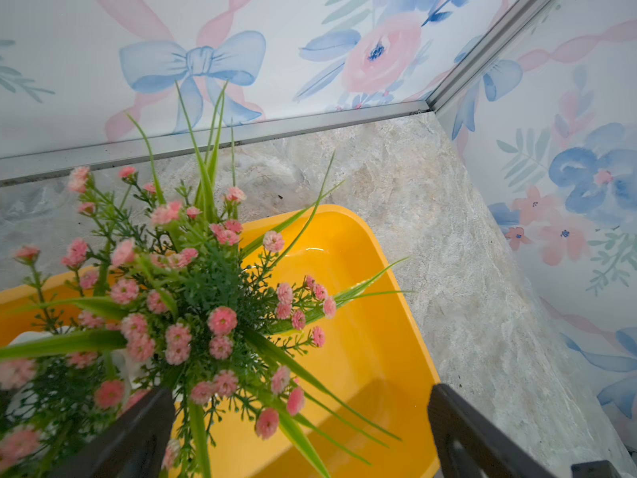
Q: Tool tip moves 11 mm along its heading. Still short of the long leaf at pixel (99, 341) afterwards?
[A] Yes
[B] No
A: A
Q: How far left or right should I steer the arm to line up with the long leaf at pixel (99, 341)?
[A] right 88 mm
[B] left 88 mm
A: B
